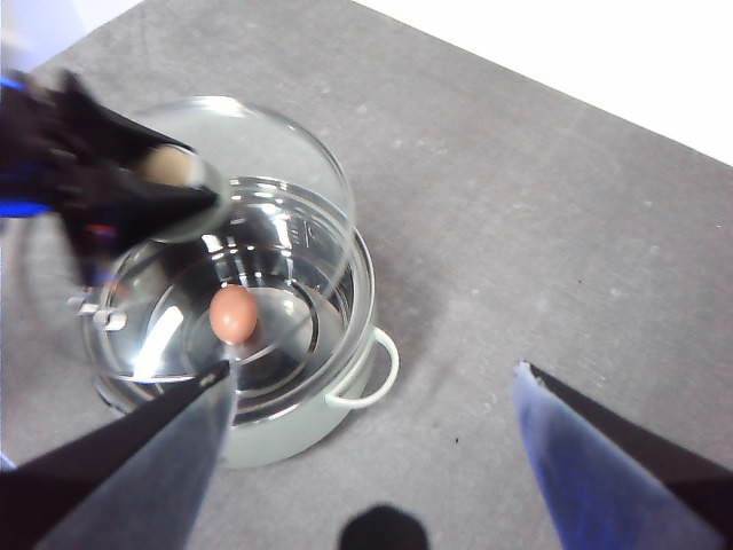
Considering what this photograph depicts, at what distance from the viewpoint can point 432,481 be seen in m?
0.47

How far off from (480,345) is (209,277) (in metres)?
0.29

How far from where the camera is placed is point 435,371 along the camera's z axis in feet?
1.74

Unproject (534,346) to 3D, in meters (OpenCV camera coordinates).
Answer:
(0.168, 0.078, 0.549)

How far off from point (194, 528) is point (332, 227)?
0.42 meters

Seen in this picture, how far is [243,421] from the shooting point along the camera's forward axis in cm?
33.0

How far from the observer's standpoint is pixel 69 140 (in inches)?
11.49

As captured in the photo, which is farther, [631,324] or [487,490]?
[631,324]

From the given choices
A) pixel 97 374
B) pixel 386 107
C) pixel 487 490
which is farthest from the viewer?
pixel 386 107

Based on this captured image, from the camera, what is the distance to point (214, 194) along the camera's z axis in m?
0.35

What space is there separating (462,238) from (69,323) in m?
0.44

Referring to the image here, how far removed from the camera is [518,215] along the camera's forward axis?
2.088 feet

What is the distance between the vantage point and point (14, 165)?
26.7 centimetres

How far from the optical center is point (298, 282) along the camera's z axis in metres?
0.53

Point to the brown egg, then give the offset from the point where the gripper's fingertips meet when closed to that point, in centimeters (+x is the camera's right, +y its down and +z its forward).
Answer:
[235,315], offset (-12.4, 1.2, 32.5)

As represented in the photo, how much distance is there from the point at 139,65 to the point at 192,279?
0.43 meters

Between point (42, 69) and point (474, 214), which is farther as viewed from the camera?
point (42, 69)

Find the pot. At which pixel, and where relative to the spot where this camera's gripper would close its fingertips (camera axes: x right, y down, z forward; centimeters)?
(345, 391), offset (-2.4, 6.8, 27.7)

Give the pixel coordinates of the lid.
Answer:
(265, 150)

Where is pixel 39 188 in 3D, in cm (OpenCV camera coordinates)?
(-18.0, -4.6, 27.8)
